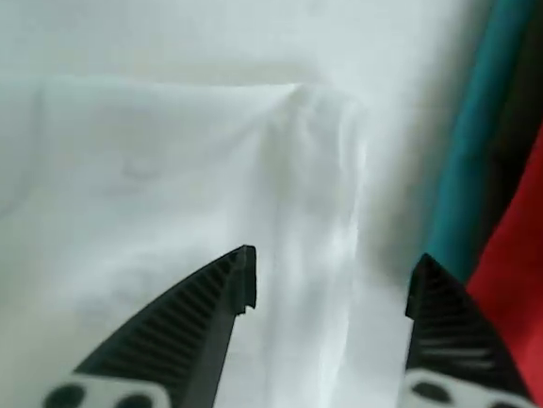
What margin of depth does the spot at (388, 368) have over the spot at (499, 5)? Use centimeters. Leave out the unit.
Answer:
4.0
If I'm looking through this camera, how far away is the spot at (415, 57)? Use centimeters. Leave out the unit.
Answer:
14.3
What is the distance between the camera and the spot at (180, 189)? Use centimeters. Leave out the unit.
Answer:
15.8
